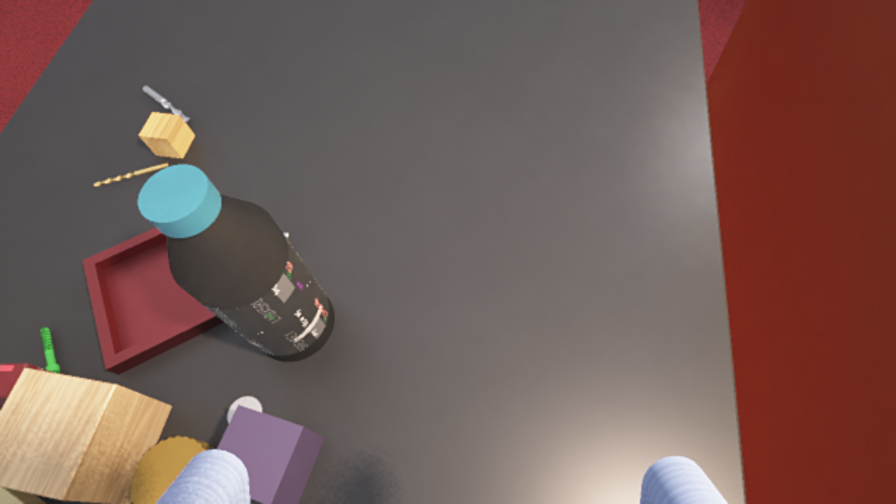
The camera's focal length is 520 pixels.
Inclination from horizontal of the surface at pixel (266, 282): 90°
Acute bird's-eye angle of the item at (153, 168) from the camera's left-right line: 17°
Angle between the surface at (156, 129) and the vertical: 89°
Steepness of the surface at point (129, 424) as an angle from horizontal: 90°
